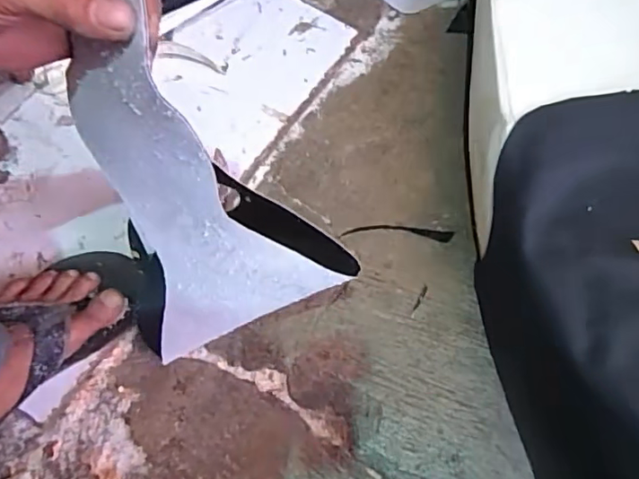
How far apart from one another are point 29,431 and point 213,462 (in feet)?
0.641

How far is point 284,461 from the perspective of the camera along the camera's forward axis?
0.535 metres

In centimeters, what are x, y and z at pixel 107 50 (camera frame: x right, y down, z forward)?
(-11.1, -10.0, 29.1)

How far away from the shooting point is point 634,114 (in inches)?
20.03

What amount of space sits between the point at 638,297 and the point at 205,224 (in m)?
0.374

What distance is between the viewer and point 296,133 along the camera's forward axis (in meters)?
0.667

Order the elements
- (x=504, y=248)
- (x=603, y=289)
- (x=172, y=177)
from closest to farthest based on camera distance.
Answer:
(x=172, y=177)
(x=603, y=289)
(x=504, y=248)

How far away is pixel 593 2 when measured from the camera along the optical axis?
0.541 metres

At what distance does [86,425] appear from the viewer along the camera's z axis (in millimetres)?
565

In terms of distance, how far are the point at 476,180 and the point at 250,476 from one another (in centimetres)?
39.8

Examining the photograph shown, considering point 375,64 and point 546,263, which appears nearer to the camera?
point 546,263

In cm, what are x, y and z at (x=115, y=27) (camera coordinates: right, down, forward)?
(-9.6, -10.1, 26.2)

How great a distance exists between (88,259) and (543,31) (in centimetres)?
55.0

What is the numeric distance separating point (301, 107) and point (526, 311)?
1.216ft

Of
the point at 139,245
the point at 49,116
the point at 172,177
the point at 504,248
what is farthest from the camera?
the point at 49,116

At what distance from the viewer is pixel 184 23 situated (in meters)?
0.691

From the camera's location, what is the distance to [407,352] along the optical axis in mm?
559

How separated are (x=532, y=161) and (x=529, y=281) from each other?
0.119 metres

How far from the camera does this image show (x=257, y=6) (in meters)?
0.714

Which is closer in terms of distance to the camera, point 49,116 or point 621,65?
point 621,65

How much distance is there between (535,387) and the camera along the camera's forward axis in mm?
471

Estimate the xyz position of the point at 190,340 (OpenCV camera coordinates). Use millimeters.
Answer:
(-122, 97, 515)

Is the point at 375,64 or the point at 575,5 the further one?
the point at 375,64
